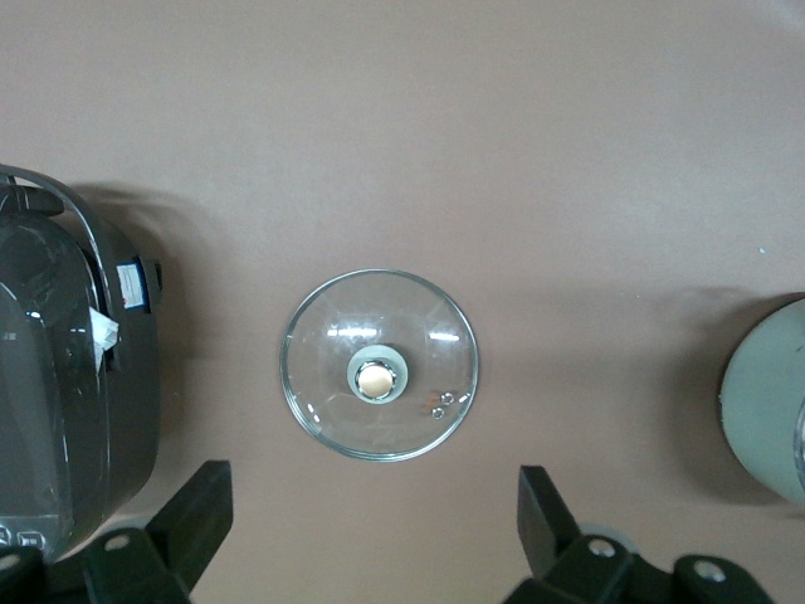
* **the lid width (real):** 9.6 inches
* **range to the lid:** 23.3 inches
